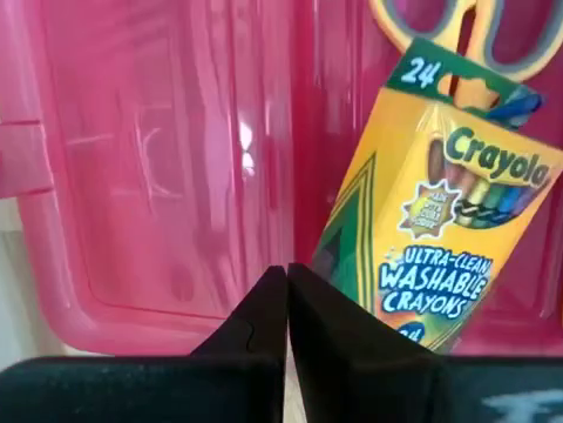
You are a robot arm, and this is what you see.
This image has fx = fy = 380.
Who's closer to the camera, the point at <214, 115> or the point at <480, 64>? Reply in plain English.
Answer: The point at <480, 64> is closer to the camera.
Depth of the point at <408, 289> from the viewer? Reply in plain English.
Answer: Roughly 5.5 in from the viewpoint.
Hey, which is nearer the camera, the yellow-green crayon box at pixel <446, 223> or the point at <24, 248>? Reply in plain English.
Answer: I'd say the yellow-green crayon box at pixel <446, 223>.
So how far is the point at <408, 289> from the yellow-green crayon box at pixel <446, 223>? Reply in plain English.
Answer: Around 1.1 in, point to point.
